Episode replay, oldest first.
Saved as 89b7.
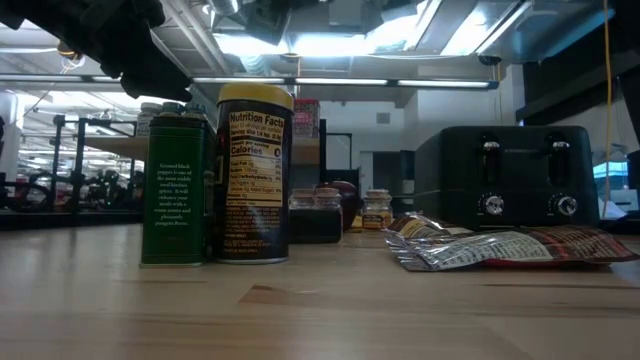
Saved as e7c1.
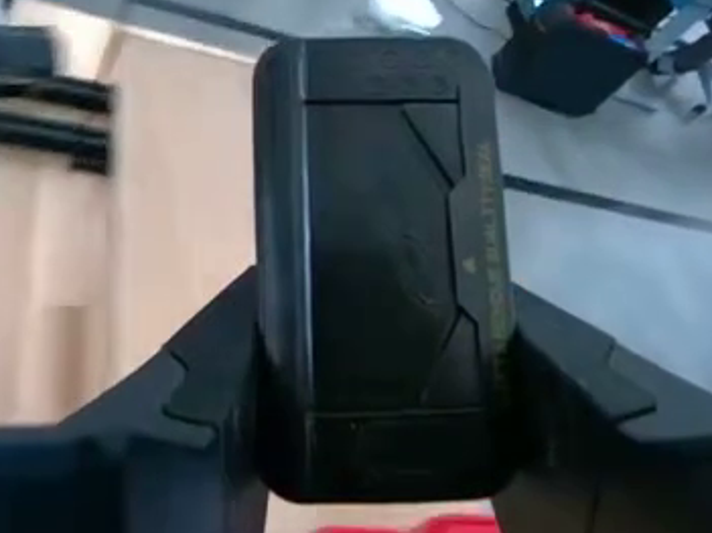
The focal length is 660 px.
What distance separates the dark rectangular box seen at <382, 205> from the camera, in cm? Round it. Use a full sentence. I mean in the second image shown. The range from the camera to the dark rectangular box seen at <382, 205> is 8 centimetres.
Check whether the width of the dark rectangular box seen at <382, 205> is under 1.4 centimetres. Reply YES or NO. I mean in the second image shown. NO
